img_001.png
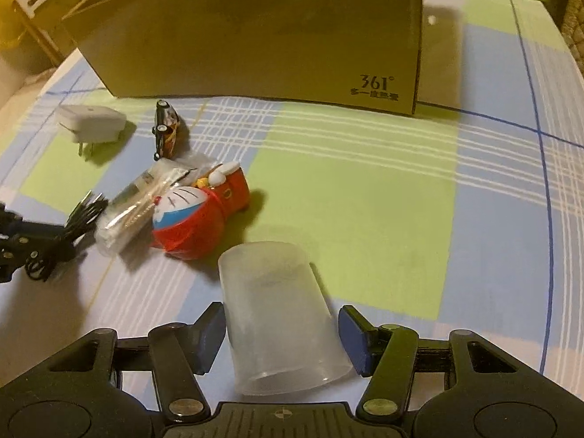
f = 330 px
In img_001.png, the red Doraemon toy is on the left.
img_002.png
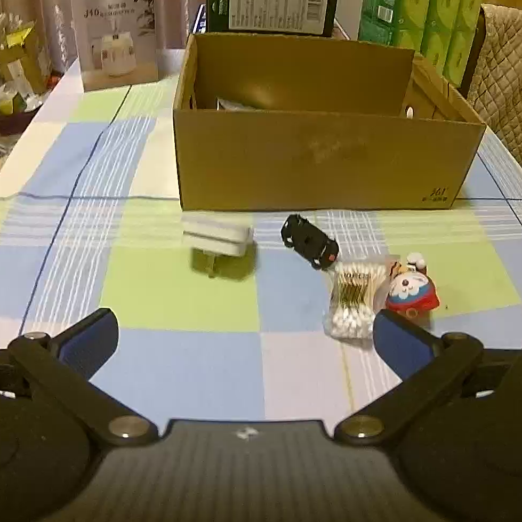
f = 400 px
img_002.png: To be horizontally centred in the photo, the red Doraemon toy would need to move left.
